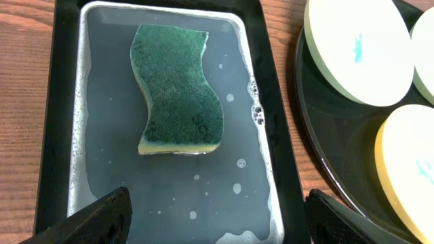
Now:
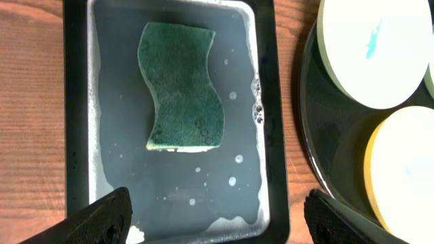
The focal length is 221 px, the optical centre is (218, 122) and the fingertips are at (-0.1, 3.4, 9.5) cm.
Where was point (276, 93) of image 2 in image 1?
[274, 89]
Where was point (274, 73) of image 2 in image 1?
[271, 68]
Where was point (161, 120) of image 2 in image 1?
[154, 117]
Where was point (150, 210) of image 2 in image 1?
[143, 227]
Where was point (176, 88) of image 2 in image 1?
[170, 84]
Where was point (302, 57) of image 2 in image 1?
[294, 62]
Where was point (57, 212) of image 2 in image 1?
[26, 236]
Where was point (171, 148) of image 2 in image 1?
[167, 151]
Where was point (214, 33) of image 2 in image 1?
[207, 34]
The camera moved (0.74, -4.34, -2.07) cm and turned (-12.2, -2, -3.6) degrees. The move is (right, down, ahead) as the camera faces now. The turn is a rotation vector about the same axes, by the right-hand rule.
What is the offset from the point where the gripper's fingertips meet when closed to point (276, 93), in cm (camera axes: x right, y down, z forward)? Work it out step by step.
Same point in image 1: (274, 89)
Lens distortion: small
Corrected for the turn = (274, 89) rotated by (12.2, 2, 3.6) degrees = (289, 42)
Parallax in y = 42 - 93 = -51 px
Pixels from centre = 42 - 122 = -80 px
Depth = (focal length * move down - pixels from centre * move ahead) / parallax = (221 * (-4.34) - (-80) * (-2.07)) / (-51) = (-959.14 - 165.6) / (-51) = -1124.74 / (-51) = 22.1 cm
Right of the camera = (x - centre x) * depth / focal length = (276 - 218) * 22.1 / 221 = 5.8 cm
Down from the camera = (y - centre y) * depth / focal length = (93 - 122) * 22.1 / 221 = -2.9 cm
From the fingertips = (right, down, depth) - fingertips = (5.8, -2.9, 22.1) - (-0.1, 3.4, 9.5) = (5.9, -6.3, 12.6) cm
If I closed now, would that point be between the fingertips? no
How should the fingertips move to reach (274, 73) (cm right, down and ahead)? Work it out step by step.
Same point in image 1: (271, 68)
Lens distortion: small
Corrected for the turn = (271, 68) rotated by (12.2, 2, 3.6) degrees = (289, 18)
Parallax in y = 18 - 73 = -55 px
Pixels from centre = 18 - 122 = -104 px
Depth = (focal length * move down - pixels from centre * move ahead) / parallax = (221 * (-4.34) - (-104) * (-2.07)) / (-55) = (-959.14 - 215.28) / (-55) = -1174.42 / (-55) = 21.4 cm
Right of the camera = (x - centre x) * depth / focal length = (274 - 218) * 21.4 / 221 = 5.4 cm
Down from the camera = (y - centre y) * depth / focal length = (73 - 122) * 21.4 / 221 = -4.7 cm
From the fingertips = (right, down, depth) - fingertips = (5.4, -4.7, 21.4) - (-0.1, 3.4, 9.5) = (5.5, -8.1, 11.9) cm
If I closed now, would that point be between the fingertips? no
